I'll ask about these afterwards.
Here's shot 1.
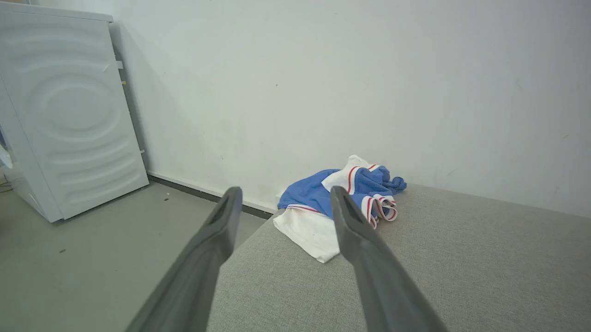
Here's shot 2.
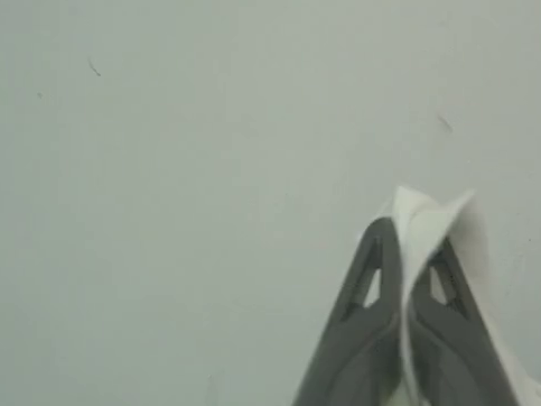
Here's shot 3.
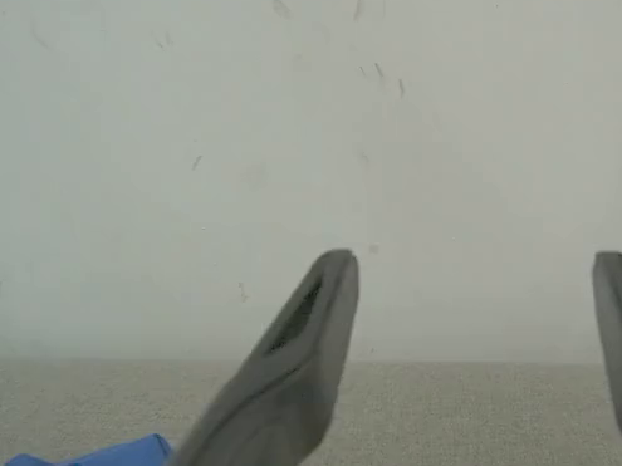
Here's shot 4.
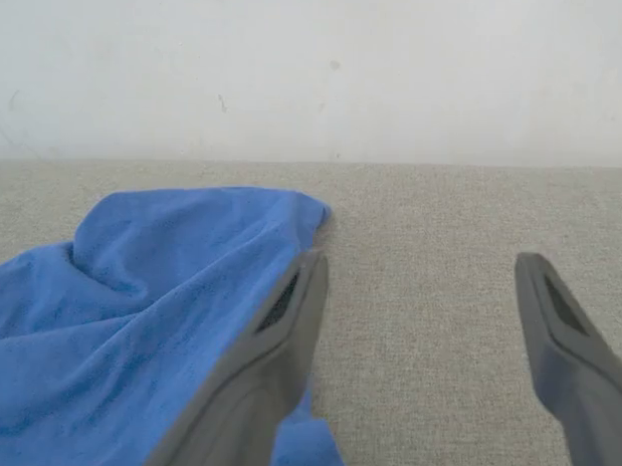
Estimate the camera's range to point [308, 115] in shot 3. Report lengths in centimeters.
55.3 cm

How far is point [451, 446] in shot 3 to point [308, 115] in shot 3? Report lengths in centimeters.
30.5 cm

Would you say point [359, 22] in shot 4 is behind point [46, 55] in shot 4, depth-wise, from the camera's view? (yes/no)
No

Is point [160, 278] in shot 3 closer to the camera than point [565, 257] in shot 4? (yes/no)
No

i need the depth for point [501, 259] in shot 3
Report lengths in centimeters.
56.8 cm

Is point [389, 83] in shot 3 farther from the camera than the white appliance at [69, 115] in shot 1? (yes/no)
No

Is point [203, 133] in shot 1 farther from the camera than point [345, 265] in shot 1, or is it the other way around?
Point [203, 133] in shot 1

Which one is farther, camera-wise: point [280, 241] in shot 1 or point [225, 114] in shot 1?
Point [225, 114] in shot 1

